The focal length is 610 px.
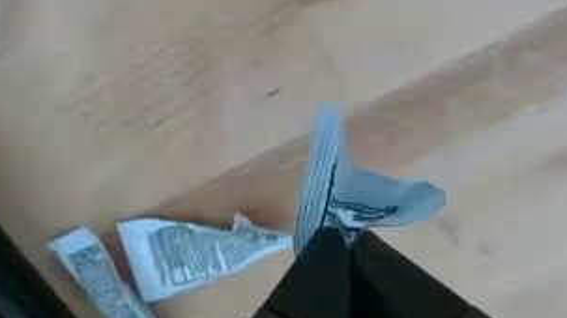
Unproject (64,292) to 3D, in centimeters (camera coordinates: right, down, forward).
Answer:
(-7.8, 4.8, 21.6)

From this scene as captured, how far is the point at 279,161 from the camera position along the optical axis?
19.7cm

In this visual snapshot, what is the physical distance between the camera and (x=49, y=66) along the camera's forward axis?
0.182 meters

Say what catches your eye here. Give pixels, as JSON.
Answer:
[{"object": "packet", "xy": [339, 191]}]

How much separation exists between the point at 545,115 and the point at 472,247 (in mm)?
53

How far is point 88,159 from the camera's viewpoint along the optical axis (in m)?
0.196

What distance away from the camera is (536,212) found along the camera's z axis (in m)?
0.208

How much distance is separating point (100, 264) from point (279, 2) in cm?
10.8

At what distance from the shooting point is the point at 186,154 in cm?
19.6

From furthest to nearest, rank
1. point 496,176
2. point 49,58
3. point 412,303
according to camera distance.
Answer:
1. point 496,176
2. point 49,58
3. point 412,303

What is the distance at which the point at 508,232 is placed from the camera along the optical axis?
0.692ft

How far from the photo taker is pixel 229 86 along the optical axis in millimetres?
186

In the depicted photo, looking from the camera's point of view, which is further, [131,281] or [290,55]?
[131,281]

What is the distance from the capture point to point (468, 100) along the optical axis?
0.189 metres

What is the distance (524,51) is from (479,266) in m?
0.079

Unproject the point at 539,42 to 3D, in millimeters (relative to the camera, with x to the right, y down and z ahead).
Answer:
(77, -35, 182)

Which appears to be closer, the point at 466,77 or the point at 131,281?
the point at 466,77

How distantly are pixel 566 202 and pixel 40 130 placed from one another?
17.6 cm
